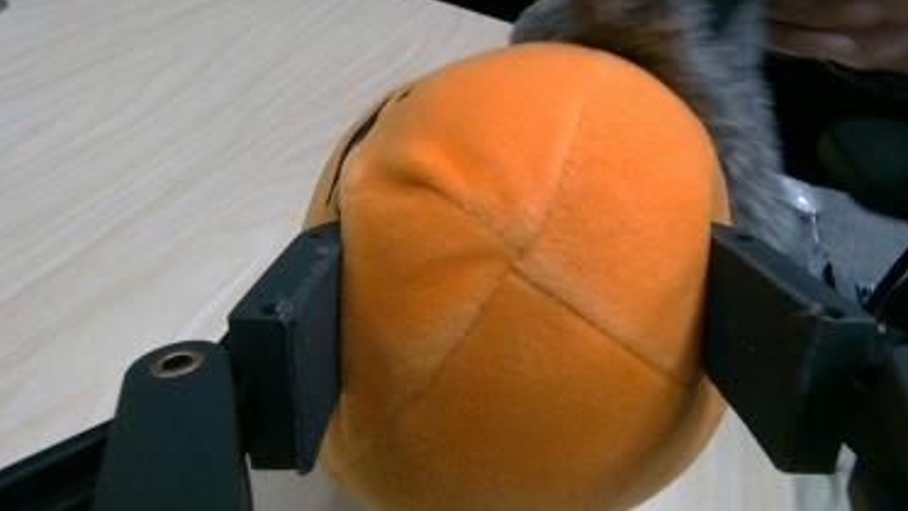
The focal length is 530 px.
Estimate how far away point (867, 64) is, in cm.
22.7
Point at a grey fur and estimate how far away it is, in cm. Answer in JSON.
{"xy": [624, 6], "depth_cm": 12.0}
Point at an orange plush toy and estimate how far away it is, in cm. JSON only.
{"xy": [527, 186], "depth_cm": 8.2}
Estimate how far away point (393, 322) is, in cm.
8.4
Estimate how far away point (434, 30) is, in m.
0.434
